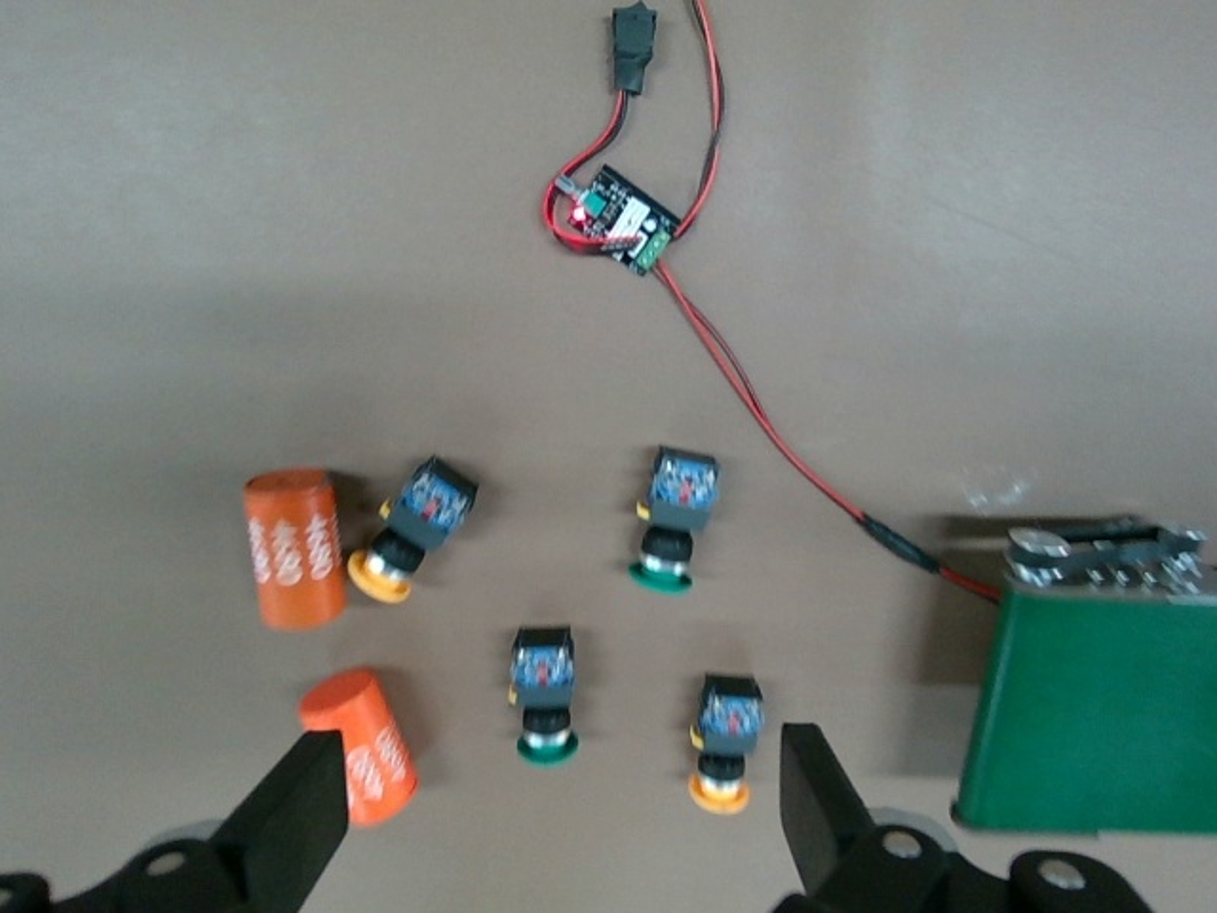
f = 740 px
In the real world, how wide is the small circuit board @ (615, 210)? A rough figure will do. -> 0.03 m.
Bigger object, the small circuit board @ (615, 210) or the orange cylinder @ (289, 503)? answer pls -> The orange cylinder.
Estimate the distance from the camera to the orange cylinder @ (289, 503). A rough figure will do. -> 0.39 m.
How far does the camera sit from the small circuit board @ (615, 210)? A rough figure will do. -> 0.37 m.
